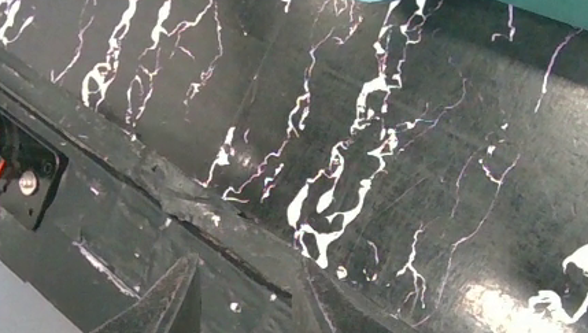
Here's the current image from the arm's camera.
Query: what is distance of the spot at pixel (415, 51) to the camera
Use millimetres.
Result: 334 millimetres
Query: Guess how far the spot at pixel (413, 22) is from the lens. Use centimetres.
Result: 33.6 centimetres
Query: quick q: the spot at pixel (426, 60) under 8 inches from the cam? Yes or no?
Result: no
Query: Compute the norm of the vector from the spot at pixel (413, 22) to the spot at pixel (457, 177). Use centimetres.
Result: 8.9 centimetres
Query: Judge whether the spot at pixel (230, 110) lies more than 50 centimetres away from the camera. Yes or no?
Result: no
